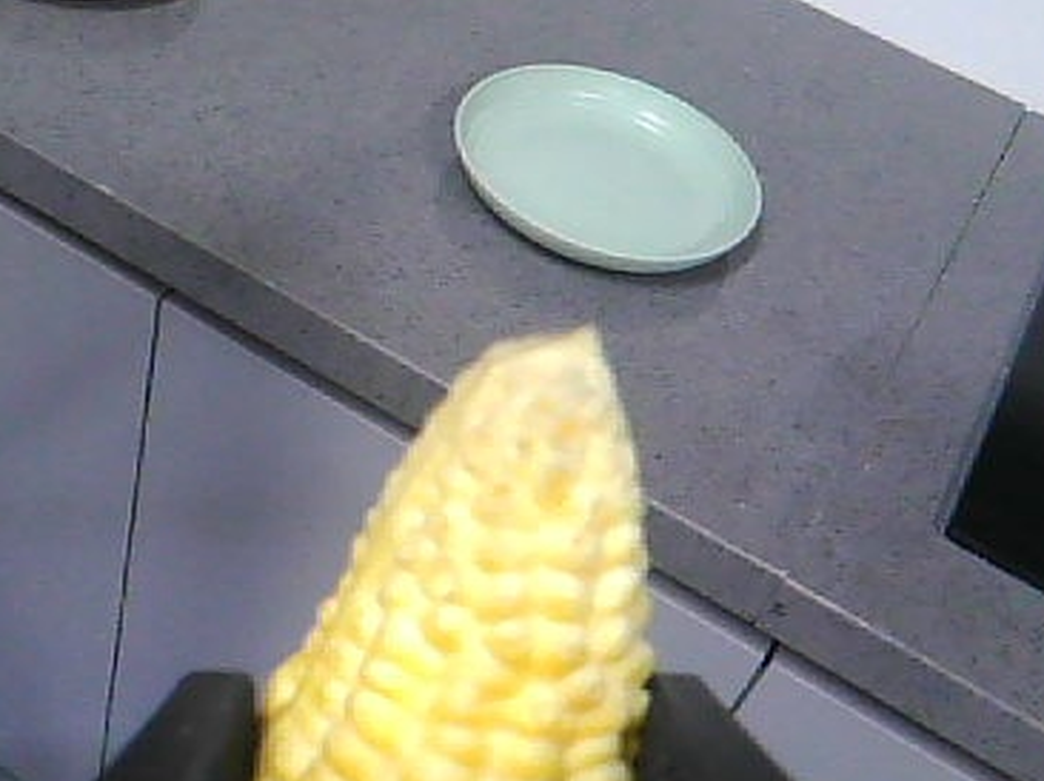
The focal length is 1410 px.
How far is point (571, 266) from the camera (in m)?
0.83
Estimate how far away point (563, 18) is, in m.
1.03
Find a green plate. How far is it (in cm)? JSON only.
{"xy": [597, 163], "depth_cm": 90.3}
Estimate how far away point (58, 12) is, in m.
0.89
